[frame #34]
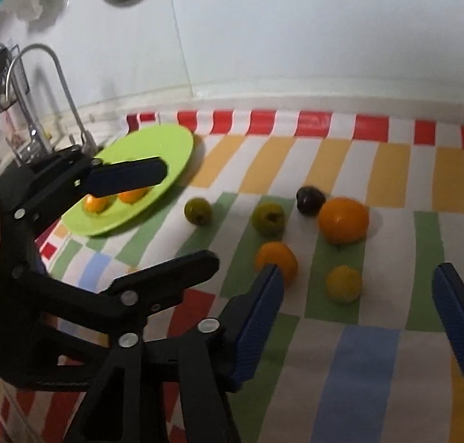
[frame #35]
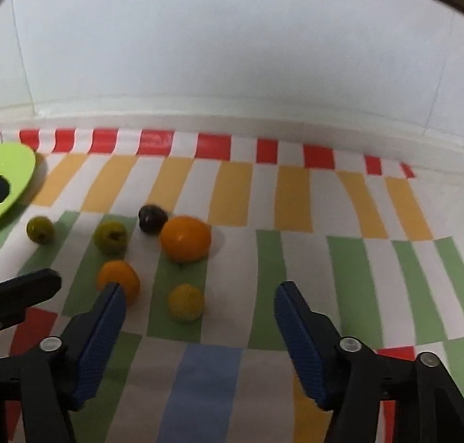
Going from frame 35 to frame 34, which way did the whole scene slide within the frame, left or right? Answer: Right.
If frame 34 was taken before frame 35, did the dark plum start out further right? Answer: Yes.
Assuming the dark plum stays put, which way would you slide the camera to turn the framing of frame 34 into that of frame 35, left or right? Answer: Right.
